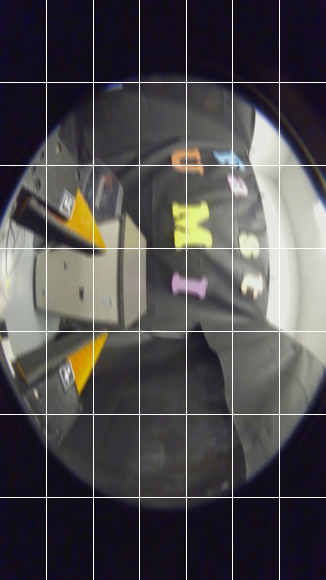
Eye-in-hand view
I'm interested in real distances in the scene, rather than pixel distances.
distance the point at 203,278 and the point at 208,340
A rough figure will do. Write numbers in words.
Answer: Forty-six centimetres.
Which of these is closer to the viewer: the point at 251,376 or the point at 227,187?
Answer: The point at 251,376.
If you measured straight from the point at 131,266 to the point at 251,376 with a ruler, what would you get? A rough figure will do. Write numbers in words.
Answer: Seventy-three centimetres.
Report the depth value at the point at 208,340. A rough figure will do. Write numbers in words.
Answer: Seventy-nine centimetres.
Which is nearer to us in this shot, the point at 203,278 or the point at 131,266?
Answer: The point at 131,266.
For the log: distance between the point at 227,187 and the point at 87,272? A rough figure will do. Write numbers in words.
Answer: One hundred thirty-five centimetres.
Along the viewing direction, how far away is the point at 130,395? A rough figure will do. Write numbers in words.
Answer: Fifty-two centimetres.
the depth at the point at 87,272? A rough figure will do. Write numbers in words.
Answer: Forty-eight centimetres.
